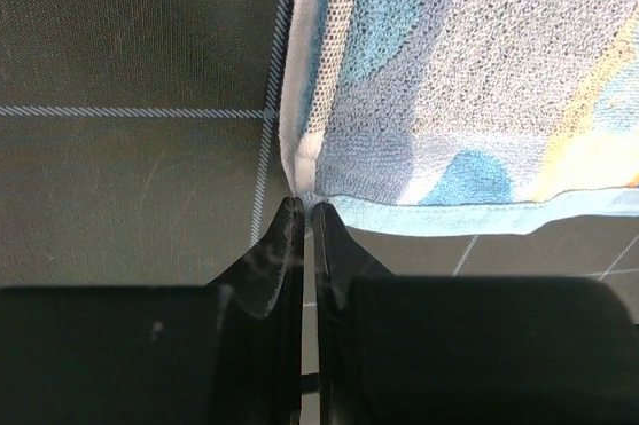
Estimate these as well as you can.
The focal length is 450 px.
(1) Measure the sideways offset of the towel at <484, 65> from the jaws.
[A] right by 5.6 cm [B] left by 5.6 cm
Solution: A
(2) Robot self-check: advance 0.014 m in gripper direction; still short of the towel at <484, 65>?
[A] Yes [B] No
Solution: A
